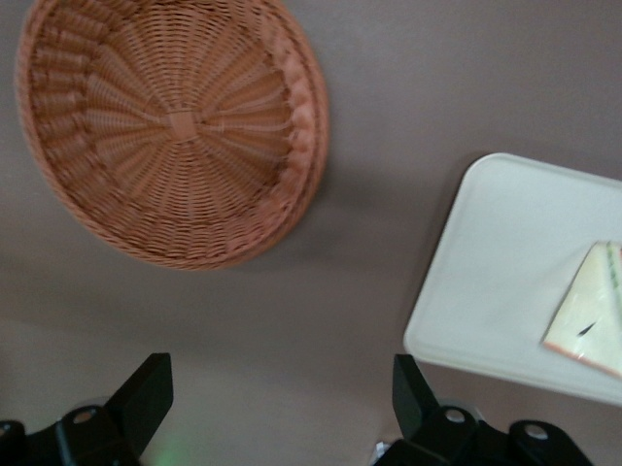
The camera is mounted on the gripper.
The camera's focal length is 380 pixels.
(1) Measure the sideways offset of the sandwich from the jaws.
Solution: Right by 0.343 m
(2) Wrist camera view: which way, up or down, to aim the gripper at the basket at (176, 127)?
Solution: Up
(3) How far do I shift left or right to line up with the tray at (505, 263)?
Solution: Right by 0.234 m
